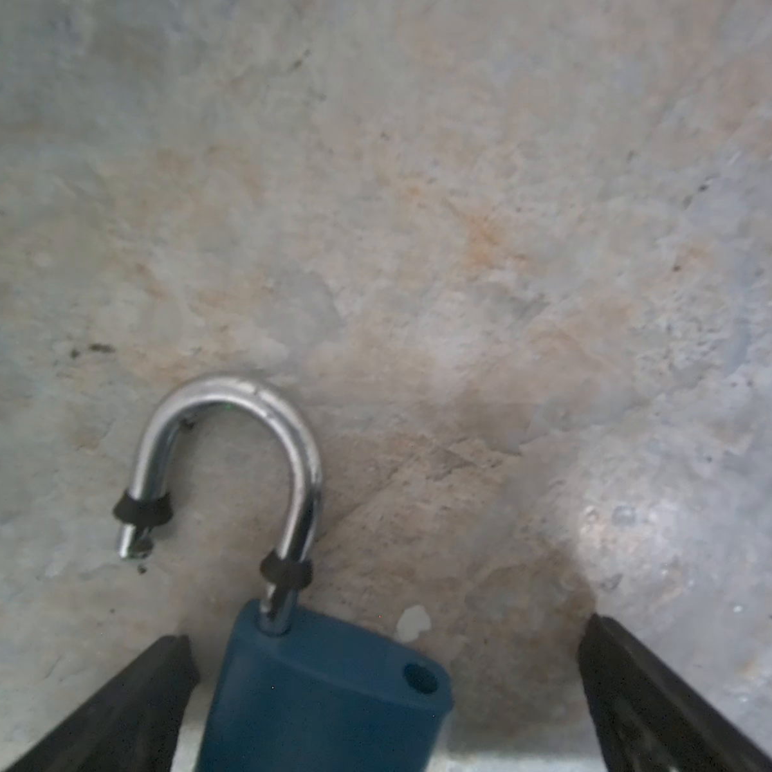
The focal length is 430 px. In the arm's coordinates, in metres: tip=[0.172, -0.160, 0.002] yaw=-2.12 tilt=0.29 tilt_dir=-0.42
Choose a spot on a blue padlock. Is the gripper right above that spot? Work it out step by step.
Blue padlock: at (329, 700)
Going straight down, the gripper lands at: (379, 661)
Gap right in the picture ~ -0.008 m
Gap up in the picture ~ 0.004 m
Picture right, in the arm's axes = (cos(yaw), sin(yaw)) = (cos(-2.12), sin(-2.12)) = (-0.522, -0.853)
Picture up, in the arm's axes = (-sin(yaw), cos(yaw)) = (0.853, -0.522)
Move = gap right * picture right + gap up * picture up = -0.008 * (-0.522, -0.853) + 0.004 * (0.853, -0.522) = (0.008, 0.005) m
Target = tip + move = (0.172, -0.160) + (0.008, 0.005) = (0.180, -0.155) m
Distance to move = sqrt(0.008**2 + 0.005**2) = 0.009 m
Lined up (within 0.02 m)? 0.009 < 0.02, so yes
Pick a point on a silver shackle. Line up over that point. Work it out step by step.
Silver shackle: at (145, 510)
Going straight down, the gripper lands at: (379, 661)
Gap right in the picture ~ -0.046 m
Gap up in the picture ~ 0.034 m
Picture right, in the arm's axes = (cos(yaw), sin(yaw)) = (cos(-2.12), sin(-2.12)) = (-0.522, -0.853)
Picture up, in the arm's axes = (-sin(yaw), cos(yaw)) = (0.853, -0.522)
Move = gap right * picture right + gap up * picture up = -0.046 * (-0.522, -0.853) + 0.034 * (0.853, -0.522) = (0.053, 0.021) m
Target = tip + move = (0.172, -0.160) + (0.053, 0.021) = (0.225, -0.139) m
Distance to move = sqrt(0.053**2 + 0.021**2) = 0.057 m
Lined up before moving (within 0.02 m)? 0.057 >= 0.02, so no
